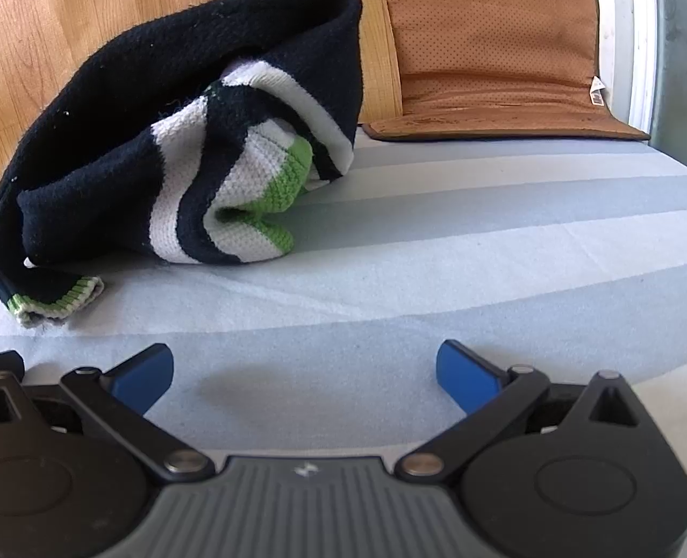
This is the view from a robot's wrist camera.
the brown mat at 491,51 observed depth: 43.0 cm.
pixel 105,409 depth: 6.8 cm.
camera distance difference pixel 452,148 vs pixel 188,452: 31.0 cm.
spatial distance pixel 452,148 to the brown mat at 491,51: 19.3 cm.
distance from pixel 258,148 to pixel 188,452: 14.9 cm.
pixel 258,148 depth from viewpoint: 17.7 cm.
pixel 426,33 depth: 41.4 cm.
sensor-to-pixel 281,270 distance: 23.6 cm.
